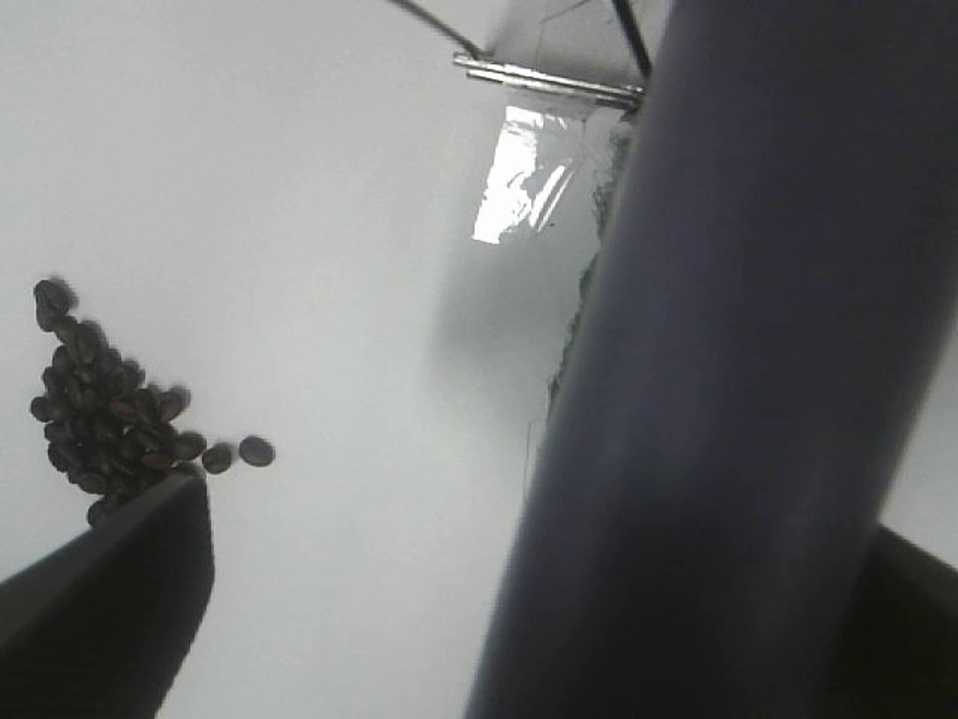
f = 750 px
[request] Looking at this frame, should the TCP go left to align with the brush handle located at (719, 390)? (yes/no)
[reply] No.
